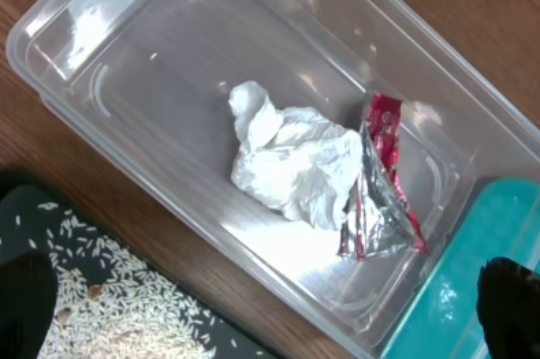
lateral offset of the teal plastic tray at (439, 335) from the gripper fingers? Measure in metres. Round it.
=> right: 0.14
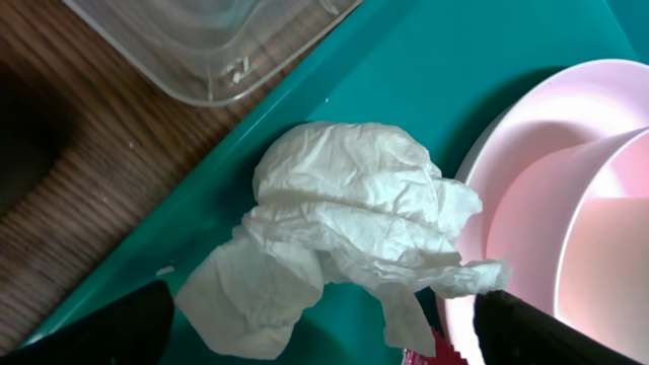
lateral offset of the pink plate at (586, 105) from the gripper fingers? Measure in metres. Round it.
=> right: 0.13
